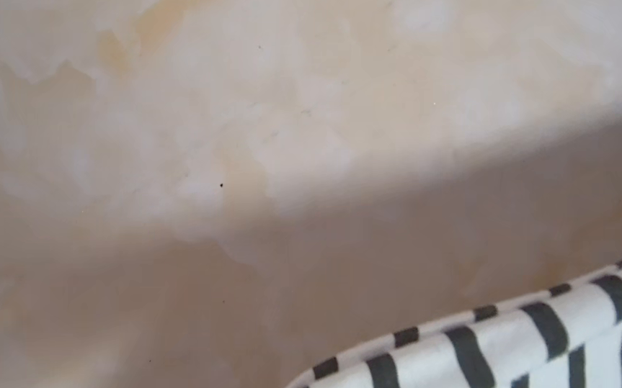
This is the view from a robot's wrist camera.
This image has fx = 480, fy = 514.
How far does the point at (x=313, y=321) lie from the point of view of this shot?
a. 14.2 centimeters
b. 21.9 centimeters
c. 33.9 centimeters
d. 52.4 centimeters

a

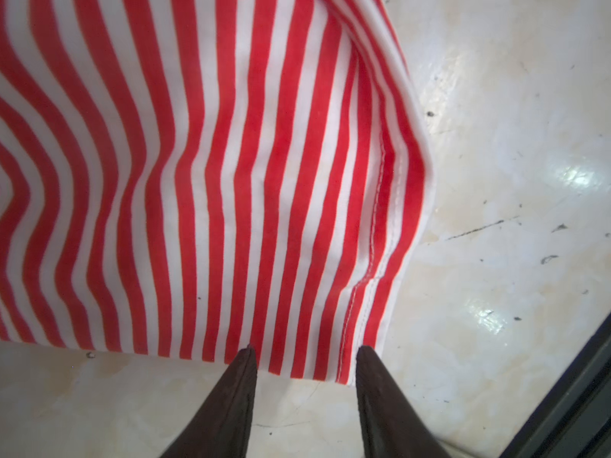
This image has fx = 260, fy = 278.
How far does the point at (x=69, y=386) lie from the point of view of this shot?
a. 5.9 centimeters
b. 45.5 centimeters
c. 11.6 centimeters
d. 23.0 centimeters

c

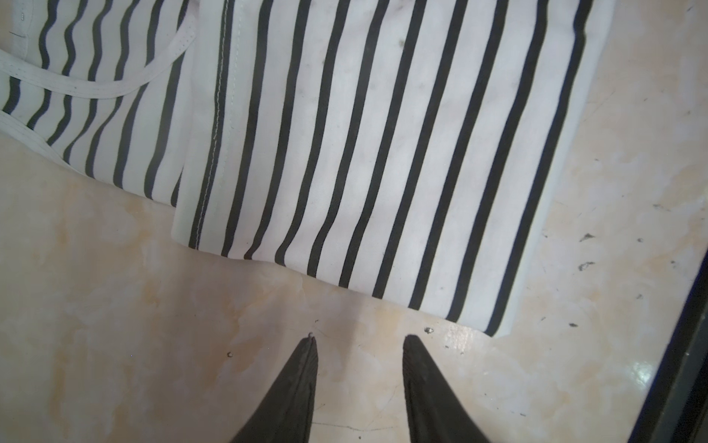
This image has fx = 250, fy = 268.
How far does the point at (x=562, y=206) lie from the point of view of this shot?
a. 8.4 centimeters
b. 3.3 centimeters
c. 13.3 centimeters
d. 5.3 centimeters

c

